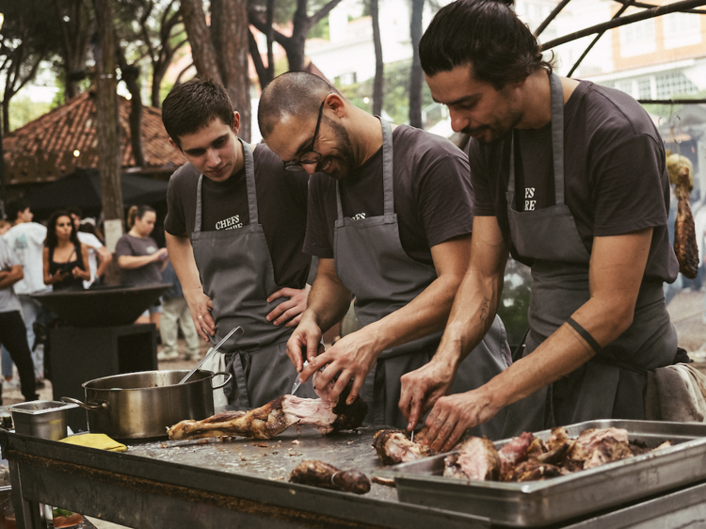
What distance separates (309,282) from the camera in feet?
10.8

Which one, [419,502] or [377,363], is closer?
[419,502]

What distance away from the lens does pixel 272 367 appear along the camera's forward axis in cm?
296

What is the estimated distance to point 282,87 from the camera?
2344 mm

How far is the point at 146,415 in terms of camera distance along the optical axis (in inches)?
86.0

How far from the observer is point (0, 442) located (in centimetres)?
241

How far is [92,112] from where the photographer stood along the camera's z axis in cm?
1880

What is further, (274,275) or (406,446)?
(274,275)

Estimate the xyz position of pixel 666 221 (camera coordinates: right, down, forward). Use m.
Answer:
(0.78, -0.11, 1.84)

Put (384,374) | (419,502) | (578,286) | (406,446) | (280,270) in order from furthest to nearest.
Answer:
(280,270), (384,374), (578,286), (406,446), (419,502)

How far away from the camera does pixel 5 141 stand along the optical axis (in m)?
19.2

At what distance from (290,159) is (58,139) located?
17.8m

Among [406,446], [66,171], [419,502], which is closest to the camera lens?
[419,502]

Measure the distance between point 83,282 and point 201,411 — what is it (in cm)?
599

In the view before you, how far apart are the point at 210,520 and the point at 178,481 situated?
0.13 metres

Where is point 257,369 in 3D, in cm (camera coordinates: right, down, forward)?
(-39, 42, 297)

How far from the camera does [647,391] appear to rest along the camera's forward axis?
2.06 m

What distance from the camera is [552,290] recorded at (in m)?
2.15

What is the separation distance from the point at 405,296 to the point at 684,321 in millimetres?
7390

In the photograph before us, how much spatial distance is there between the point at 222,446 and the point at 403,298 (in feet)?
2.52

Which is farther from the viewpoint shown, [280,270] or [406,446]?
[280,270]

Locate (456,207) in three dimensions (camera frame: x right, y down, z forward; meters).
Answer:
(0.33, -0.18, 2.35)

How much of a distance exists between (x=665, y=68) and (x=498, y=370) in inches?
287
